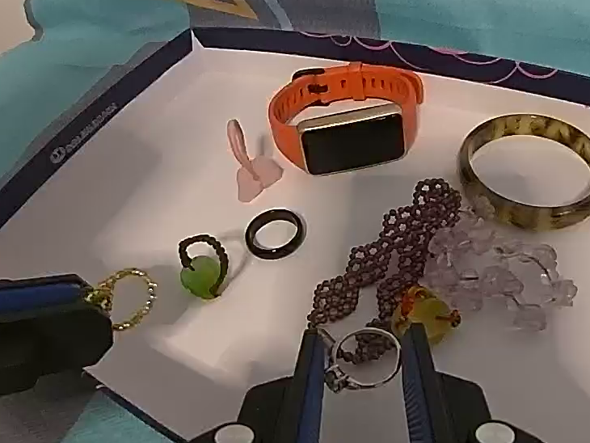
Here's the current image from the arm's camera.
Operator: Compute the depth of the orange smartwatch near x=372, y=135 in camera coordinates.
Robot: 0.195 meters.
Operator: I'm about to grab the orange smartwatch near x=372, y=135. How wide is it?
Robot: 0.062 meters.
